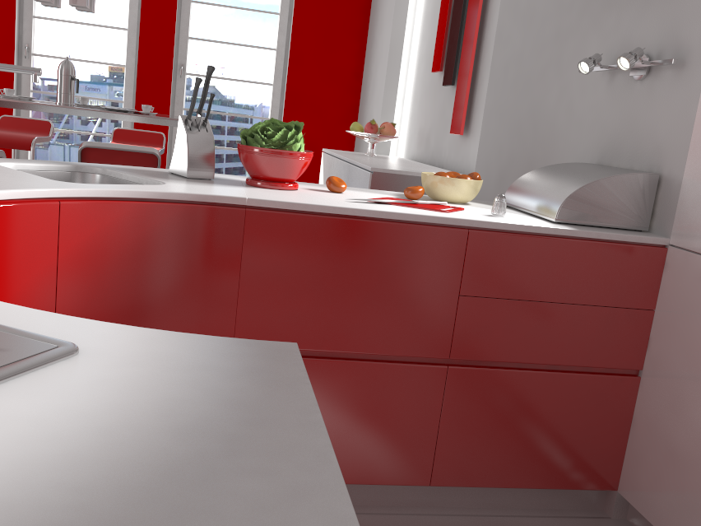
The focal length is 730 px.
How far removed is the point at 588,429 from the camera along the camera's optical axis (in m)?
2.17

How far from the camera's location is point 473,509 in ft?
7.24

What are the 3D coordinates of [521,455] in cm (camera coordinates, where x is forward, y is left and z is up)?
(215, -50, -57)

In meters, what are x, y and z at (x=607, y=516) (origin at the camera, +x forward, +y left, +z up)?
(2.26, -0.80, -0.79)

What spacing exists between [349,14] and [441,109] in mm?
2056

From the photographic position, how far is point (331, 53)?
6.59m

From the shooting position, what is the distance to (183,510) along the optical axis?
0.39m

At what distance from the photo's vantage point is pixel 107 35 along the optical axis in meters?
6.34

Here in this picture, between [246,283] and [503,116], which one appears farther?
[503,116]

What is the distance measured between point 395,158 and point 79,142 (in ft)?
9.82

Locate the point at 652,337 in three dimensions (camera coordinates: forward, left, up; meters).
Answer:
(2.13, -0.88, -0.22)

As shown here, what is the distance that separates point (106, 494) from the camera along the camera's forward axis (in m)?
0.40

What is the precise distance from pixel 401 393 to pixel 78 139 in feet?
17.5

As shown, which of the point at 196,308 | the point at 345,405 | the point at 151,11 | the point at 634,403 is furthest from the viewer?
the point at 151,11

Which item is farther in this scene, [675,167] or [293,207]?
[675,167]

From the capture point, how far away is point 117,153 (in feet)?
12.0

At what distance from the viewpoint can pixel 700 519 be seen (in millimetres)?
1870

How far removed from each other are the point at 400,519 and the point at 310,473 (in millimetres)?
1763

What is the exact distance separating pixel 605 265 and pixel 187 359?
1.68m

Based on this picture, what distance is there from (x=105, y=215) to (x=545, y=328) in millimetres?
1224

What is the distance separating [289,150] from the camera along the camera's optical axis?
210cm

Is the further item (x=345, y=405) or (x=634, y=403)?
(x=634, y=403)

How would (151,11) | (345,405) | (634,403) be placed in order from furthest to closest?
(151,11) → (634,403) → (345,405)
